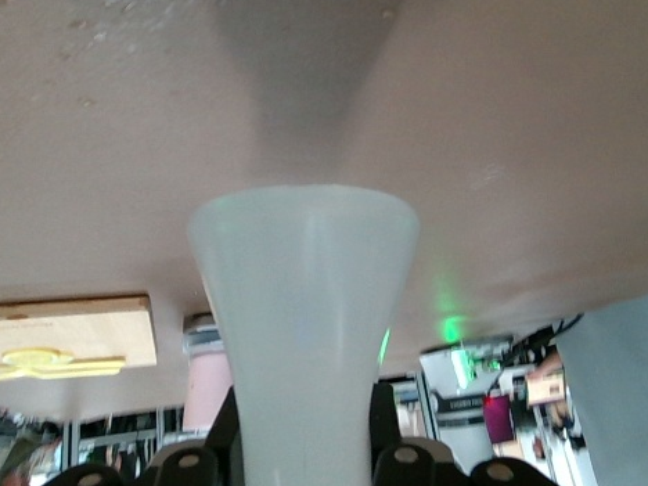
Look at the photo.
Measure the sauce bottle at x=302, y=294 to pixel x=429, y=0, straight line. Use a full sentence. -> The distance from the sauce bottle at x=302, y=294 to pixel x=429, y=0 is 13.3 centimeters.
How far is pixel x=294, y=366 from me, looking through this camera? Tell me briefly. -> The depth of pixel x=294, y=366 is 13.9 centimeters.
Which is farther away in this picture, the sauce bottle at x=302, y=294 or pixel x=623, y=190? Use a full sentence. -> Between the sauce bottle at x=302, y=294 and pixel x=623, y=190, the object deeper in the scene is pixel x=623, y=190.
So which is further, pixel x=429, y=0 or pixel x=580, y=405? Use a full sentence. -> Out of pixel x=429, y=0 and pixel x=580, y=405, the one further from the camera is pixel x=580, y=405.
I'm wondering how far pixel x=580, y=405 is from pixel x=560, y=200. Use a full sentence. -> In the real scene, pixel x=560, y=200 and pixel x=580, y=405 are separated by 191.7 centimeters, point to point.
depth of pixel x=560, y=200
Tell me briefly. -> Measured from the camera, pixel x=560, y=200 is 44.0 centimeters away.
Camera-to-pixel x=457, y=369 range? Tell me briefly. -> The distance between the lens and pixel x=457, y=369 is 125.2 centimeters.
